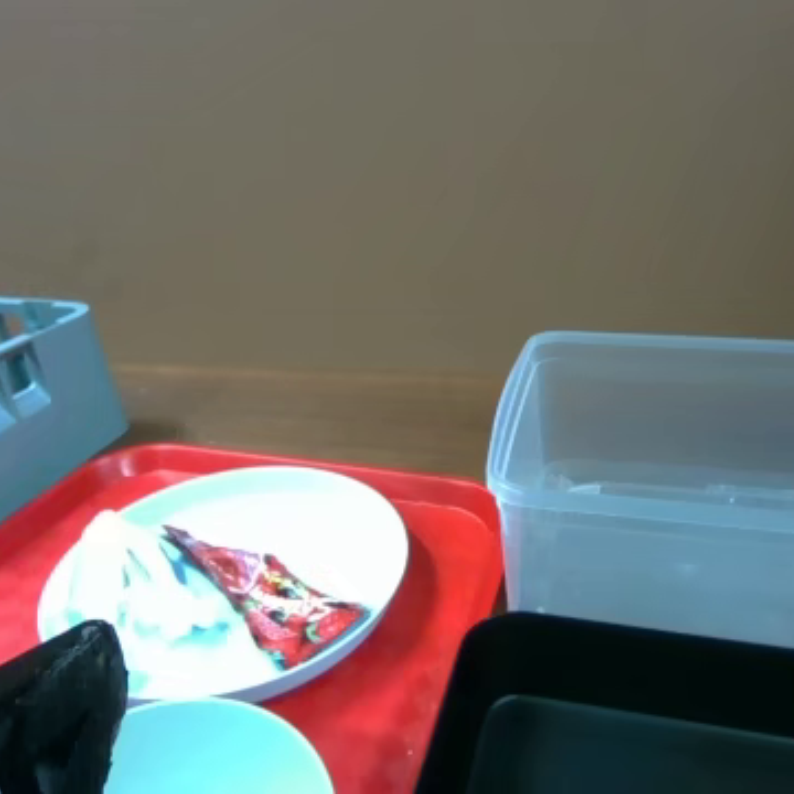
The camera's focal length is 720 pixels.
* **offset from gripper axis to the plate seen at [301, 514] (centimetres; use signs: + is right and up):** [-10.4, -17.6]
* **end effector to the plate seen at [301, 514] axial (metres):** 0.294
